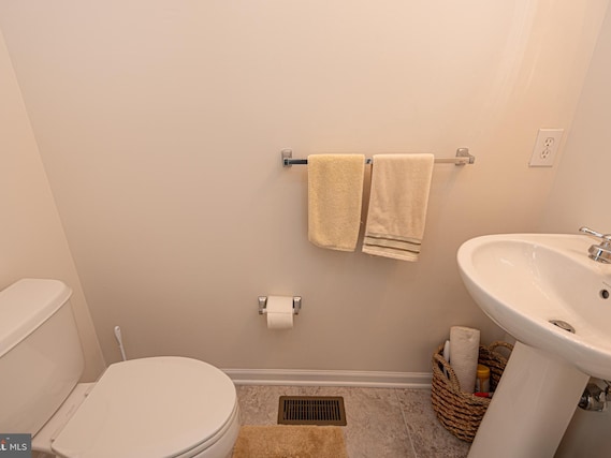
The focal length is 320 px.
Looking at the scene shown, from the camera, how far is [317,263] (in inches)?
52.3

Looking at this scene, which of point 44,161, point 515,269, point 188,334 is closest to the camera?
point 515,269

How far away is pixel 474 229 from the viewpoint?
1258 millimetres

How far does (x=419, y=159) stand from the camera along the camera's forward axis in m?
1.09

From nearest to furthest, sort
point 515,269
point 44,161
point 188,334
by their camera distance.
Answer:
1. point 515,269
2. point 44,161
3. point 188,334

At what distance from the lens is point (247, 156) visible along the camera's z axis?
3.83 ft

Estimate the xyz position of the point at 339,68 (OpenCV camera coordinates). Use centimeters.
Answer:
(11, -53, 105)

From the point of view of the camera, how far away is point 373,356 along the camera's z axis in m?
1.51

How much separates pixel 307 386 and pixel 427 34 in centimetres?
153

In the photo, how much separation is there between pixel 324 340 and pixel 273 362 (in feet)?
0.92

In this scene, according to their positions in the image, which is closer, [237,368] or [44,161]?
[44,161]

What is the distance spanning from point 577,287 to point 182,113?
1.32 m

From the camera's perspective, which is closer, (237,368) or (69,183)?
(69,183)

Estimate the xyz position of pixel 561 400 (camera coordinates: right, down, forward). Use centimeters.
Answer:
(69, 46, 87)

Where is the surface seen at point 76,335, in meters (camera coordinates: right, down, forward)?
(-0.77, 0.36, 1.06)

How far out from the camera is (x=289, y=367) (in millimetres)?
1543

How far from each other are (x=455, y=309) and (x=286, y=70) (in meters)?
1.18

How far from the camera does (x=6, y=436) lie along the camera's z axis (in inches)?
32.1

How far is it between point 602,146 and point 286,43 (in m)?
1.03

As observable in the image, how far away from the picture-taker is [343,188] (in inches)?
44.3

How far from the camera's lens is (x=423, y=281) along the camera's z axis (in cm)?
134

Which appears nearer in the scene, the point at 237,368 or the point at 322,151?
the point at 322,151

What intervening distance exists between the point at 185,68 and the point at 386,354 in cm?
143
